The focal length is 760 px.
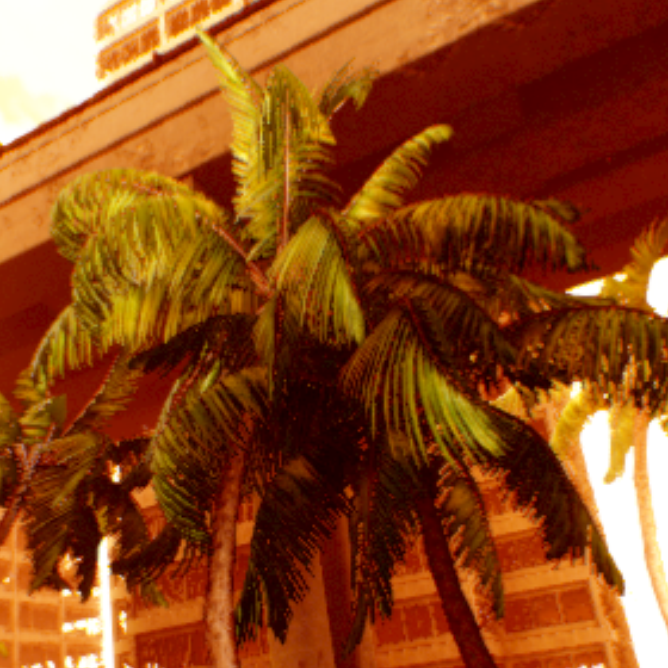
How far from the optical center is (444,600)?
8767 mm

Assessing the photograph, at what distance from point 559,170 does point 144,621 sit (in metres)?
26.1

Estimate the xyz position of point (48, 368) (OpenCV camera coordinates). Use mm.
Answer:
(-3642, 469, 9551)

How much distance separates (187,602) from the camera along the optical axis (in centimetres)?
3338

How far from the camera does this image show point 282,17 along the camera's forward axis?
60.0ft

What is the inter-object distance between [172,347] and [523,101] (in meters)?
12.3

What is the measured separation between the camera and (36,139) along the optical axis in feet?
67.4

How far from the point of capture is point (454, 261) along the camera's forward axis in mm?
9480

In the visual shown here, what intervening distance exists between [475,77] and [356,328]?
12074mm

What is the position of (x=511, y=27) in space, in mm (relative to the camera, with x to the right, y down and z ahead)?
(3354, -5725, 16464)

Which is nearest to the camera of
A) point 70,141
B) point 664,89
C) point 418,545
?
point 664,89

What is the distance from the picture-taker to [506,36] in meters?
16.6

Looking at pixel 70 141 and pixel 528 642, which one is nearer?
pixel 70 141

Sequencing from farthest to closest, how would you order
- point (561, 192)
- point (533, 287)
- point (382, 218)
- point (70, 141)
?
point (561, 192)
point (70, 141)
point (533, 287)
point (382, 218)

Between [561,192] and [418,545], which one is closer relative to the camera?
[561,192]

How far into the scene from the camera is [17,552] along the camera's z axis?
55.1 meters

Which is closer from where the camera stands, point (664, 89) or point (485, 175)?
point (664, 89)

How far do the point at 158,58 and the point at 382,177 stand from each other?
11613mm

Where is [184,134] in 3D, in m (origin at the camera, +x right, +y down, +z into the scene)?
(-3.51, -4.43, 18.56)

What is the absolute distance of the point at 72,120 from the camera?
2020 cm

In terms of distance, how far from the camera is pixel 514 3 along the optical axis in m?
16.2

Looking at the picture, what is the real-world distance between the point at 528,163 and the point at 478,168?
4.10ft

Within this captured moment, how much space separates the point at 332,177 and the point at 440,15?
5.19 m
